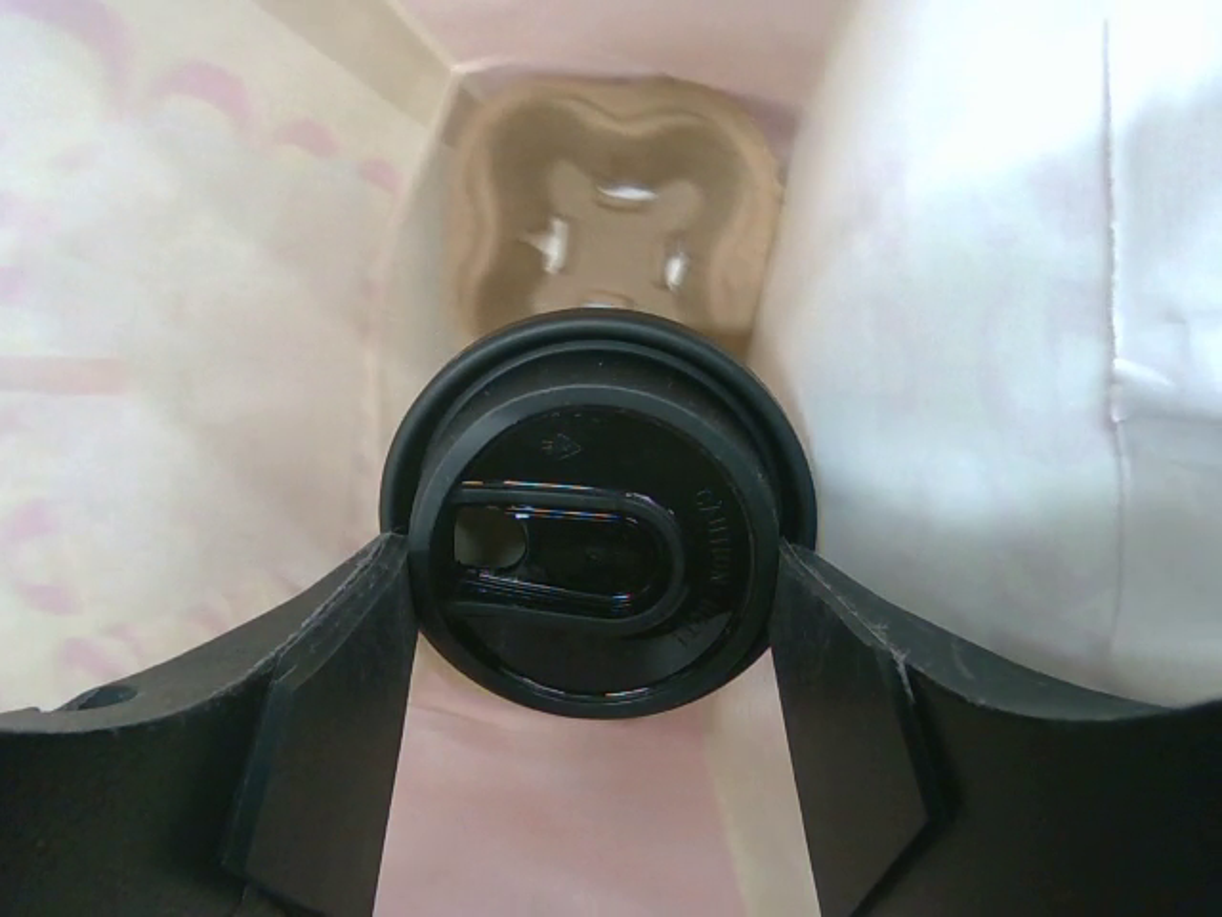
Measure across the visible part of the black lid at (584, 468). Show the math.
Actual span ≈ 7.9 cm
Endpoints: (526, 323), (677, 703)
Span in the image = √((677 - 526)² + (703 - 323)²) = 409 px
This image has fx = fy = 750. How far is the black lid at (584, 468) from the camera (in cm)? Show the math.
Distance from the camera = focal length · actual span / span in the image = 750 · 7.9 / 409 = 14.5 cm
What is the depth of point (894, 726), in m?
0.081
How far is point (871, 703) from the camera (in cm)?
8.9
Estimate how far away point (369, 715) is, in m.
0.108
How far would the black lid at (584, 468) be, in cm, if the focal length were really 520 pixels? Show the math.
Distance from the camera = focal length · actual span / span in the image = 520 · 7.9 / 409 = 10.0 cm
